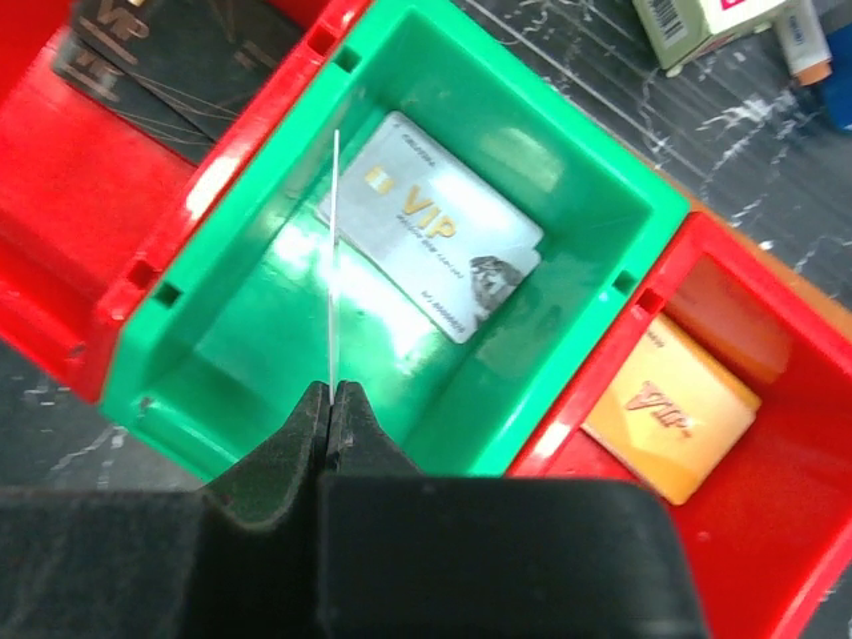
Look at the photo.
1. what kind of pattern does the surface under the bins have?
dark with pale marble-like veins
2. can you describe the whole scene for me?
a dark gripper with a thin blade-like tip reaches over a row of plastic bins, a green one in the middle with a red one on either side. the green bin holds silver cards, the red one at the upper left holds black cards, and the red one on the right holds orange-yellow cards. they sit on a dark surface with pale marble-like veins, and a few small items including a box are at the top right.
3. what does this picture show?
a gripper over a green bin of silver cards, with red bins holding black and orange-yellow cards on either side.
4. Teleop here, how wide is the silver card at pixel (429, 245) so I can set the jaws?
around 5.9 cm
